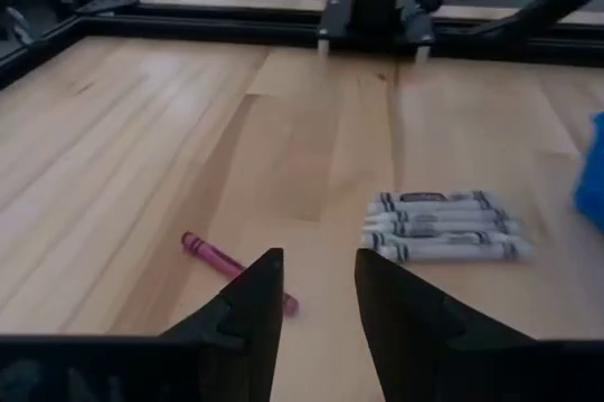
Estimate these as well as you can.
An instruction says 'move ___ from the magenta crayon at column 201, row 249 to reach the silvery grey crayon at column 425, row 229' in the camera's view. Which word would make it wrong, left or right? left
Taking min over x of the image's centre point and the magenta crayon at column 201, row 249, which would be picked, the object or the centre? the object
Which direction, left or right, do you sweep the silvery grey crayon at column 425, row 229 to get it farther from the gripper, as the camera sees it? right
